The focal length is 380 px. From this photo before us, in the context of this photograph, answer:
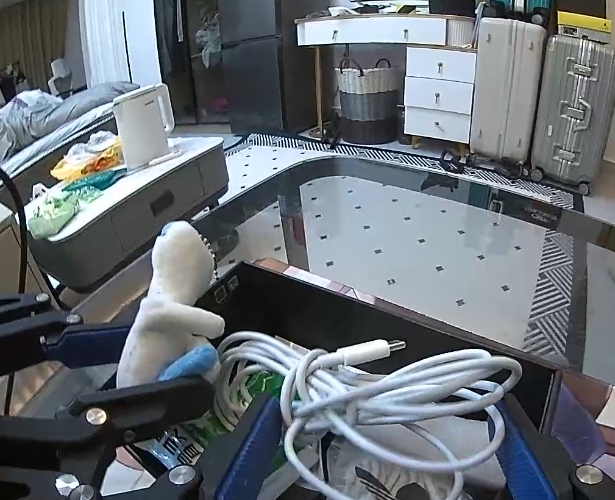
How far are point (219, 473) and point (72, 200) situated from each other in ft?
3.098

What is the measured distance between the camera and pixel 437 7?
1444 mm

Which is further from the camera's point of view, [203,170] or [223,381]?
[203,170]

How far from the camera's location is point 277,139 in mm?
2237

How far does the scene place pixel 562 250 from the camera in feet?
1.102

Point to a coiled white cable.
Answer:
(385, 391)

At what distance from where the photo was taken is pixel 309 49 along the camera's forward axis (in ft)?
6.772

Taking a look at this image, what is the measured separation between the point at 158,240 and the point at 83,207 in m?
0.853

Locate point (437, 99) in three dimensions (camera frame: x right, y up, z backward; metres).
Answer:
(0.592, 0.756, -1.645)

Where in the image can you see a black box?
[342, 311]

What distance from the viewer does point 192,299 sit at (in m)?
0.155

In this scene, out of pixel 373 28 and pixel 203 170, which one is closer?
pixel 203 170

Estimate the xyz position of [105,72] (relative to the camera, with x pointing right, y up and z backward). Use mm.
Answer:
(-1956, 1696, -2852)

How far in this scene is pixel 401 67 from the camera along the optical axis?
72.99 inches

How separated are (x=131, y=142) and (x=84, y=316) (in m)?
0.819

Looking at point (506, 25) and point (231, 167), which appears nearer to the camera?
point (506, 25)

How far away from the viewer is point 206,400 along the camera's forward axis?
0.126 meters

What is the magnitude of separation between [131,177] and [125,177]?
0.037 meters

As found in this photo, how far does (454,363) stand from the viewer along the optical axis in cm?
10.2
